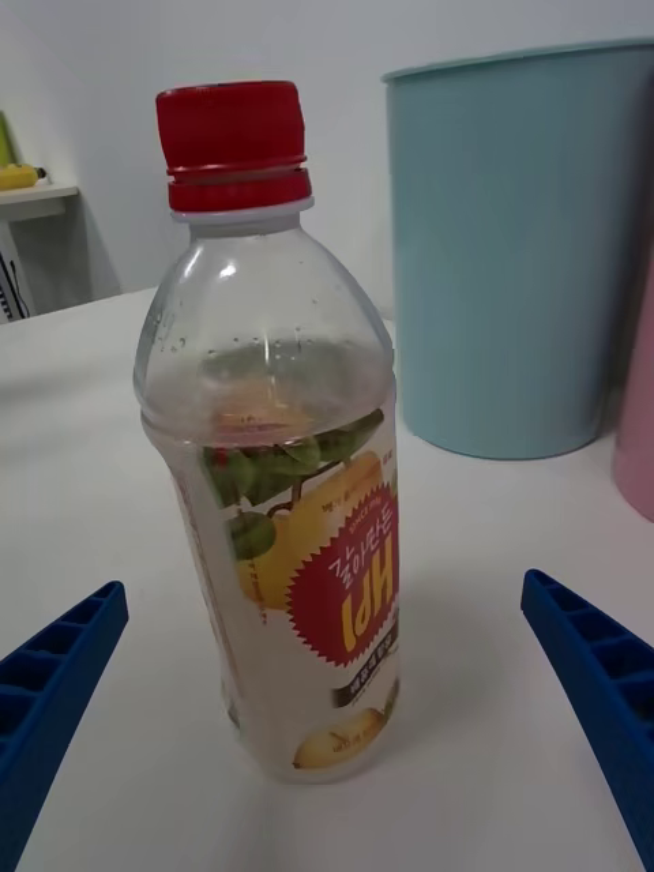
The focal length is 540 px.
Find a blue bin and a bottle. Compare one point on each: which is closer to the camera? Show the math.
Blue bin: at (517, 215), depth ≈ 27.7 cm
Bottle: at (271, 398), depth ≈ 11.8 cm
Comparison: 11.8 < 27.7
Closer to the camera: bottle
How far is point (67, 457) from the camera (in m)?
0.411
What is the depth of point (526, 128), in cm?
25.5
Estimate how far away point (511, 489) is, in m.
0.327
